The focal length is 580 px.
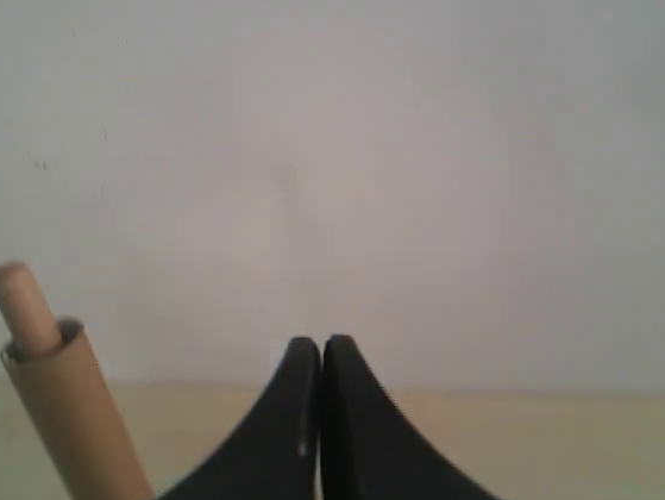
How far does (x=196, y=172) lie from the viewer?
0.60m

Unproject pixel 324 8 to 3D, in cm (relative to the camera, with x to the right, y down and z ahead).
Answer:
(-0.7, -20.5, 49.2)

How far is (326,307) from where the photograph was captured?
63.8 cm

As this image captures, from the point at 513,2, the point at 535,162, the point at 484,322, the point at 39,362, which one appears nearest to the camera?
the point at 39,362

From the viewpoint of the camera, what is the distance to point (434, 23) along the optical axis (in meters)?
0.47

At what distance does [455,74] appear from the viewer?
49.0cm

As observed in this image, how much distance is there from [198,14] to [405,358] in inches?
15.97

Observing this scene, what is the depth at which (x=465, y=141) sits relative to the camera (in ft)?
1.69

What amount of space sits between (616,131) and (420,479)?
48.0 cm

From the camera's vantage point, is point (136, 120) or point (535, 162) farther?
point (136, 120)

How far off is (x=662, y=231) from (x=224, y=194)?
40.6cm

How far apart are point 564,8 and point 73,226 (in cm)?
54.8

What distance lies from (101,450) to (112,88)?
351 millimetres

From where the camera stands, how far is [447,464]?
76 millimetres

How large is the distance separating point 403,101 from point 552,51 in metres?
0.12

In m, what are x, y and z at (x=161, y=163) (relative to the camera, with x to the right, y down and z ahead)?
(-0.177, -0.089, 0.603)

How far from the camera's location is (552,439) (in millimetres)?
566

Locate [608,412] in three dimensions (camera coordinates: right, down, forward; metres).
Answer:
(0.267, 0.157, 0.584)

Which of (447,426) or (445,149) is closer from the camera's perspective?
(445,149)

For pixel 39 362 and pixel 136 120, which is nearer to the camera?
pixel 39 362

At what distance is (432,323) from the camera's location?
2.011 ft

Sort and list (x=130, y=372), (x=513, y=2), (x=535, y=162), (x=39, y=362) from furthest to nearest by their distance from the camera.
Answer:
1. (x=130, y=372)
2. (x=535, y=162)
3. (x=513, y=2)
4. (x=39, y=362)

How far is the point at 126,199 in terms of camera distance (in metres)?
0.64
